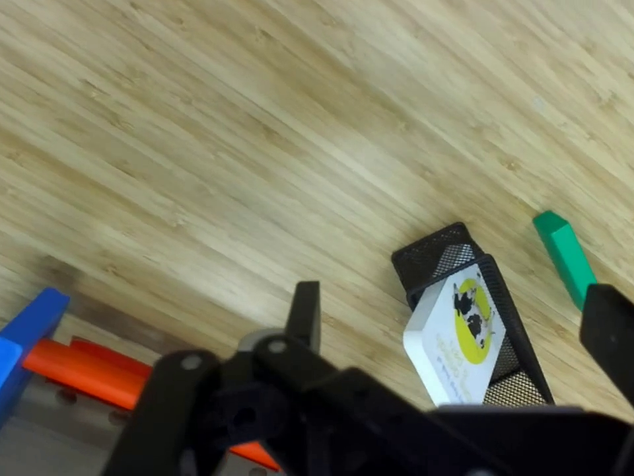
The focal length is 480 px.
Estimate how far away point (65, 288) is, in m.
0.33
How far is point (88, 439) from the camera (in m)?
0.37
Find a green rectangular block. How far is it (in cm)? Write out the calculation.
Position in the image: (553, 229)
Opposite edges: (554, 265), (583, 251)
Span in pixels = √((583 - 554)² + (265 - 251)²) = 32 px
Real span ≈ 2.3 cm
Distance = focal length × real span / span in pixels = 480 × 2.3 / 32 = 34.5 cm
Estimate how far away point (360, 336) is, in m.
0.38
